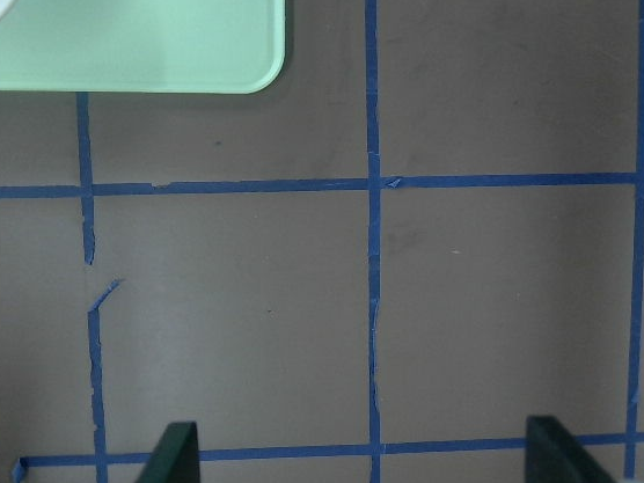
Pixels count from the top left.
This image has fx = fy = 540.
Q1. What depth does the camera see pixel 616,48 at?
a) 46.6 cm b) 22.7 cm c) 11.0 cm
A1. a)

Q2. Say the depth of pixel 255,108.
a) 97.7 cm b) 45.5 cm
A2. b)

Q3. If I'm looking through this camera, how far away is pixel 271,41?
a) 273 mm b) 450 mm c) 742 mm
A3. b)

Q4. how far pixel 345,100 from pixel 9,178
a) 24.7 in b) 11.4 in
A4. b)

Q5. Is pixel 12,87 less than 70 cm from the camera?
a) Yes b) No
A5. a)

